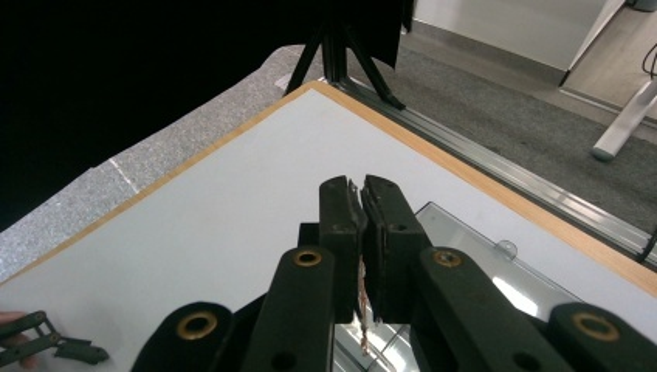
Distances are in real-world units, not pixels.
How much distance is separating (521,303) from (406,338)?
0.385ft

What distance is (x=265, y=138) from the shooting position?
1.555 ft

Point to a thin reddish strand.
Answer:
(361, 309)

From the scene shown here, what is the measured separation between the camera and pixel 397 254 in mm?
77

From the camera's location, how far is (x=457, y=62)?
65.04 inches

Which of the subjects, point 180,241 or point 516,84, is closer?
point 180,241

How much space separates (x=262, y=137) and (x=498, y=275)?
33.8 cm

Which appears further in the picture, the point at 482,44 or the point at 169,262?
the point at 482,44

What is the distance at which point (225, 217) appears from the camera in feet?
1.31

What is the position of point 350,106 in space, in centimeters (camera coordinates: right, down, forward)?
(3.5, -12.2, 51.6)

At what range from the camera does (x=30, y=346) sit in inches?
10.84

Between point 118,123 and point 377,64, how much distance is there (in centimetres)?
117.5

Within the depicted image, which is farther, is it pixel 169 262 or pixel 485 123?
pixel 485 123

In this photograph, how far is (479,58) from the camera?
1.66m

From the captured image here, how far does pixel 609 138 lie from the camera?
4.089 feet

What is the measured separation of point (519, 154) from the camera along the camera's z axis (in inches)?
50.94

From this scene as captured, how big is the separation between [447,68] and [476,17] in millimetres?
255

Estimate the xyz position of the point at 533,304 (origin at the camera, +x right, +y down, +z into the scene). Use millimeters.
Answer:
(195, 113, 316)
